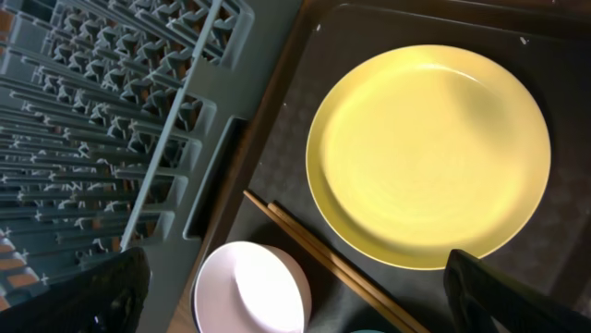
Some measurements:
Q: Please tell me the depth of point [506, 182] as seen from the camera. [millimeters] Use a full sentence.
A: In this image, the depth of point [506, 182] is roughly 230 mm.
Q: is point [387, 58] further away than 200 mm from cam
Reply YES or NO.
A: YES.
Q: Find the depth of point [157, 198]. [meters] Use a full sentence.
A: Seen from the camera, point [157, 198] lies at a depth of 0.288 m.
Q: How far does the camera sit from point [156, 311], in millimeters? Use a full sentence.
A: Point [156, 311] appears at a camera distance of 342 mm.
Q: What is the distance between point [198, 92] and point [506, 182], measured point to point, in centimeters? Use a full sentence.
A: The distance from point [198, 92] to point [506, 182] is 26.7 cm.
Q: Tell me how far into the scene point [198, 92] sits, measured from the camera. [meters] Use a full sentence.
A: From the viewpoint of this photo, point [198, 92] is 0.272 m away.
